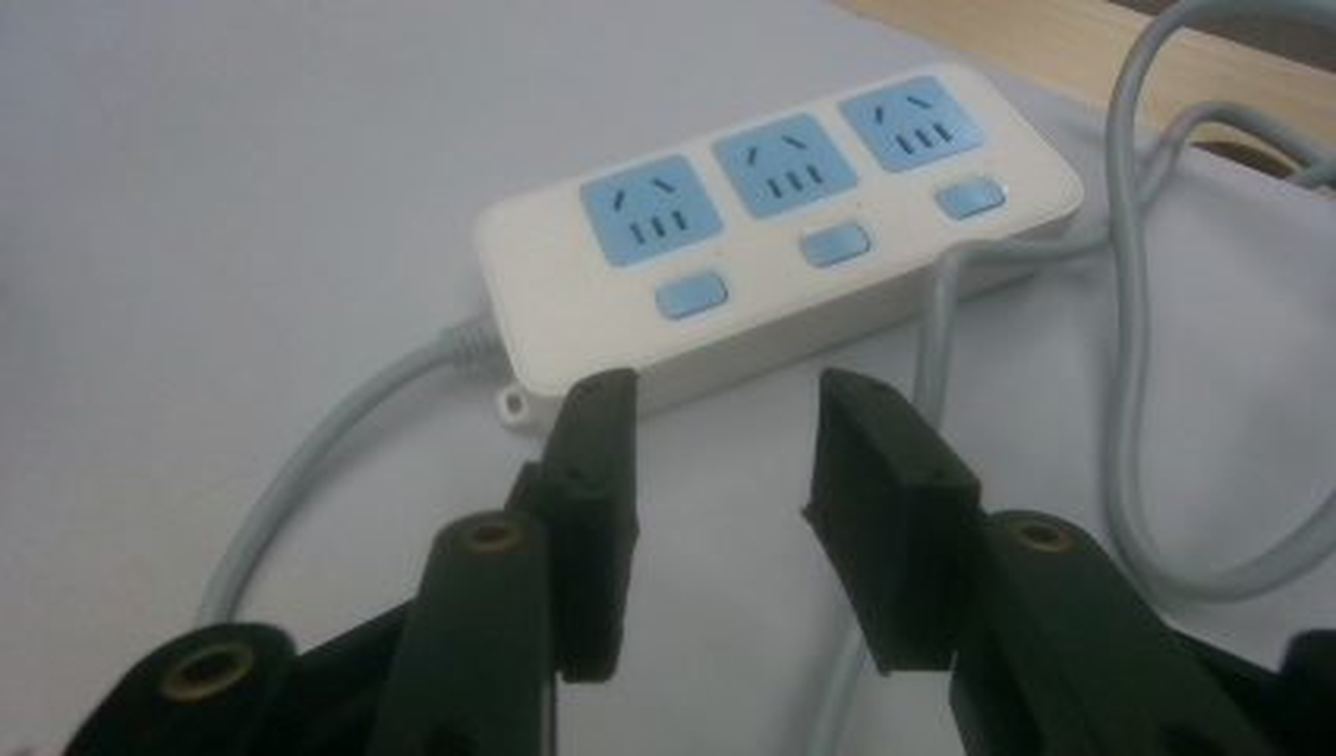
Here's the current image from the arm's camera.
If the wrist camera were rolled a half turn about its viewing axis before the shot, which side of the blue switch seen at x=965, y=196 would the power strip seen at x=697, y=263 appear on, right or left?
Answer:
right
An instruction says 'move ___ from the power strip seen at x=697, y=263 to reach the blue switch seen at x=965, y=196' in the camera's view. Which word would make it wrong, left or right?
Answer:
left
